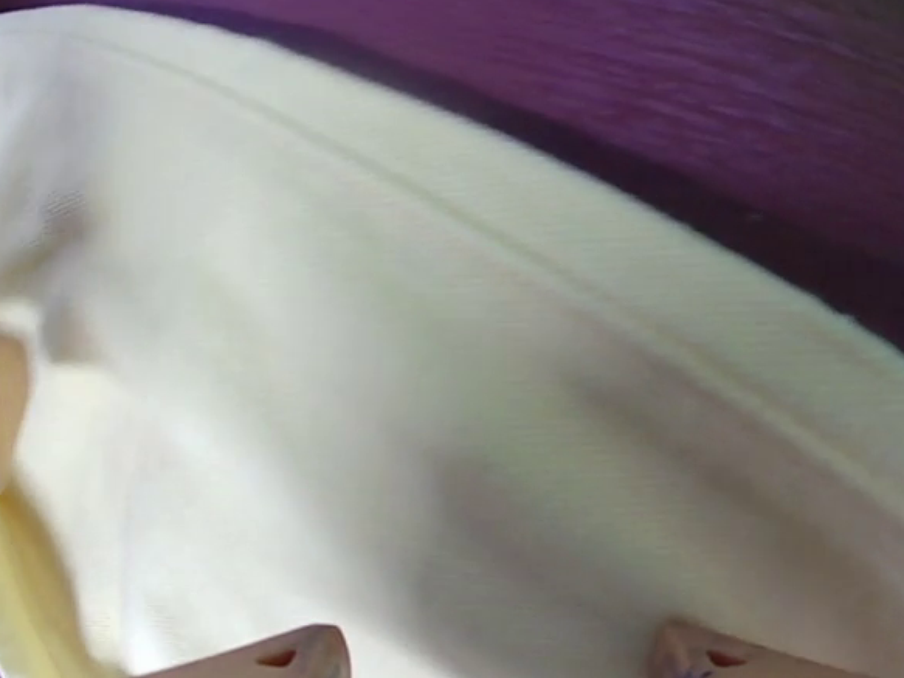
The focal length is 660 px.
> How far must the end effector travel sideways and vertically to aim directly at the cloth near (379, 374) (inches)? No need to be exact.
Left by 1 inch, up by 1 inch.
> Find the depth of the cloth near (379, 374). Measure in inches. No need to be exact.
4 inches.
